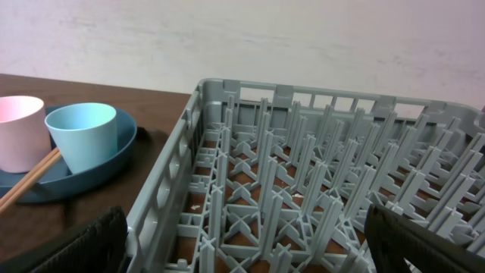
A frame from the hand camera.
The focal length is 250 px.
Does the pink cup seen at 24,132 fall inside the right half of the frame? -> no
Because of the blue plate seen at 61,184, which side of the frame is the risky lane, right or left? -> left
